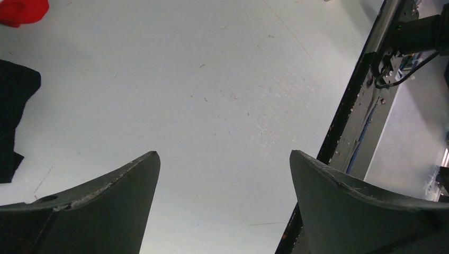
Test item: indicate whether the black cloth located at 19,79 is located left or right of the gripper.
Left

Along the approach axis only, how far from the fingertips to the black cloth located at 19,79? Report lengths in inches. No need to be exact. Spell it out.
Two inches

